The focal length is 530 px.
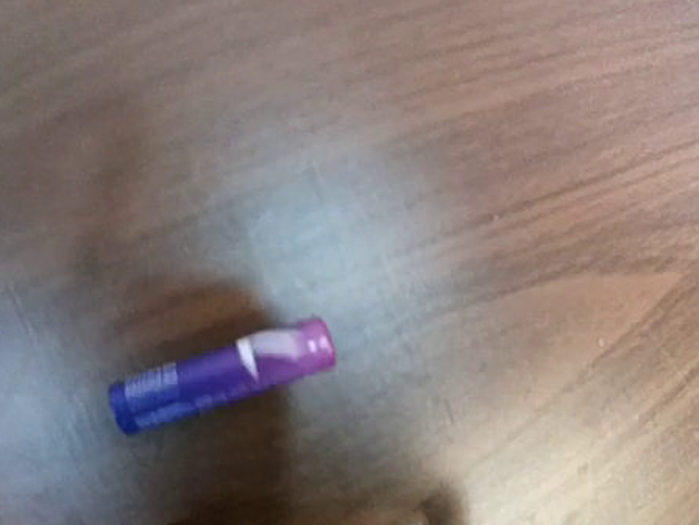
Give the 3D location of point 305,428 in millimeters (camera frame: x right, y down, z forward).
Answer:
(-9, 33, 101)

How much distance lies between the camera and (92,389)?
0.312ft

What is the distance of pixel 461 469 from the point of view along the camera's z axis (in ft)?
0.344

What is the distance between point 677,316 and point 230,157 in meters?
0.116

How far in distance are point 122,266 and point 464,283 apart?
7.1 cm

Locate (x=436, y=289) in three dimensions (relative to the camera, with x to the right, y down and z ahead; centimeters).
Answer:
(1.8, 0.6, 10.8)

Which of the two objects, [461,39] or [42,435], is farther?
[461,39]

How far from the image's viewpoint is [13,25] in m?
0.100

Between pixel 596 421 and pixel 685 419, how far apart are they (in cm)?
3.1

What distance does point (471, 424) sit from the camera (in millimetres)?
106

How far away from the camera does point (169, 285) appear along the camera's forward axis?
3.93 inches

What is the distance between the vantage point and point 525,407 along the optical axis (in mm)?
109

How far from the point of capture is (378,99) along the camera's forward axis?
111 millimetres

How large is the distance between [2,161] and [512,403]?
124mm

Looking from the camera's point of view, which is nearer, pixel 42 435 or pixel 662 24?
pixel 42 435

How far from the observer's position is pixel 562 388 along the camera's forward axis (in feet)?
0.363

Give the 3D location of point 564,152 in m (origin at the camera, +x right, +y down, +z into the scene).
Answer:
(0.051, -0.027, 0.117)

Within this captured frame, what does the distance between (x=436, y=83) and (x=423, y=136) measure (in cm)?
1.4

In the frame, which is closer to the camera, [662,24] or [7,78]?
[7,78]

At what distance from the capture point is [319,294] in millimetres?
104

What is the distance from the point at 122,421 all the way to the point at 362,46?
94mm
